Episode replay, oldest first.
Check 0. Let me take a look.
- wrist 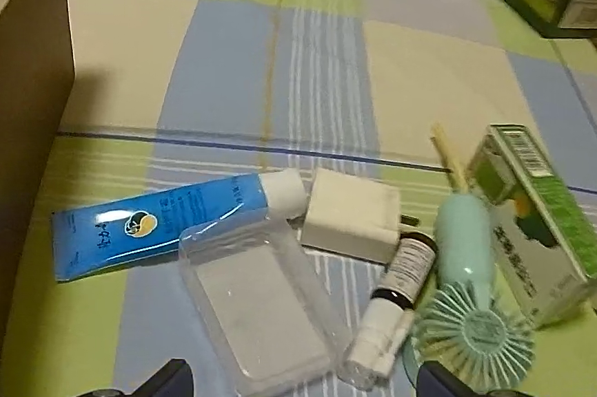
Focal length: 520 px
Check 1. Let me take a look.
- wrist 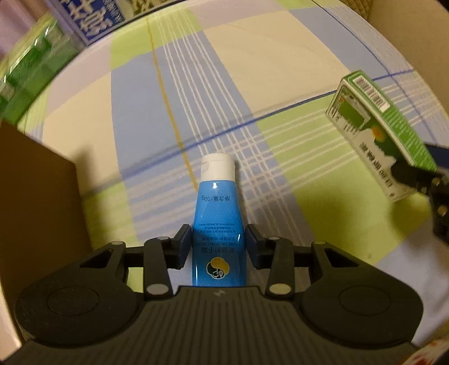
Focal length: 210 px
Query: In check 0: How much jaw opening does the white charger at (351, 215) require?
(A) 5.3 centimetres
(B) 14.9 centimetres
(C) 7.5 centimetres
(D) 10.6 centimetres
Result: A
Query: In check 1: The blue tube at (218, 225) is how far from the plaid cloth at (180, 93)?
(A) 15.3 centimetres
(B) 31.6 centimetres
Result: A
